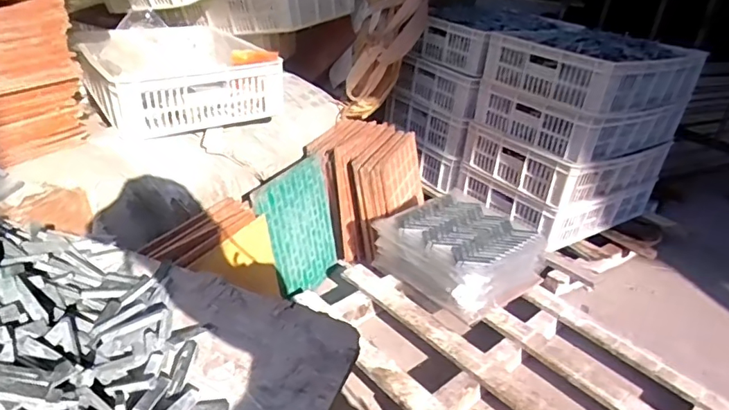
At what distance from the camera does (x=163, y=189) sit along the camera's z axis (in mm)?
1006

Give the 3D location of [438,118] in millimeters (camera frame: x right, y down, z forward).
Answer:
(253, -296, 1790)

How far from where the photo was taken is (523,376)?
1097 mm

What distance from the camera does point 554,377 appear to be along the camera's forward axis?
44.28 inches

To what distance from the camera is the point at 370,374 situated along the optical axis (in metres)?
1.033

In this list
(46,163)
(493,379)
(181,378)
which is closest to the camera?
(181,378)

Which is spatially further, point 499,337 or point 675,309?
point 675,309

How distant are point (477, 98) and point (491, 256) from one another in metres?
0.663

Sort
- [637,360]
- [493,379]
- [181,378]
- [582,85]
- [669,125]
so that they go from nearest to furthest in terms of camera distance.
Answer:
[181,378] → [493,379] → [637,360] → [582,85] → [669,125]

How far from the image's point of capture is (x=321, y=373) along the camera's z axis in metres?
0.544

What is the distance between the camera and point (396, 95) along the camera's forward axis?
182.7 cm

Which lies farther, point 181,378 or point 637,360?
point 637,360

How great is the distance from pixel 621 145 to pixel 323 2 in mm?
953

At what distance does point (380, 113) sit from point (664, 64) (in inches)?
35.89

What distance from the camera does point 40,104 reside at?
3.062 feet

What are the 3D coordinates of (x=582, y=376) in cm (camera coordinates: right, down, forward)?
(45.7, 36.0, 109.7)

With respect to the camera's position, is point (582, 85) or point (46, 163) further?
point (582, 85)

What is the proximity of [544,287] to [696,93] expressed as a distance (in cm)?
87.9

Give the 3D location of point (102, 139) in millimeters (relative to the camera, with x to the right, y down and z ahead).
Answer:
(-555, -139, 1109)

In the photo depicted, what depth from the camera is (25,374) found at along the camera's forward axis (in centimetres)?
38.6

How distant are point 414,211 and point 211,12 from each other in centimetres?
80.1

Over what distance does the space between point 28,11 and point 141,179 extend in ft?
1.087

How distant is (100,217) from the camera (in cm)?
89.3
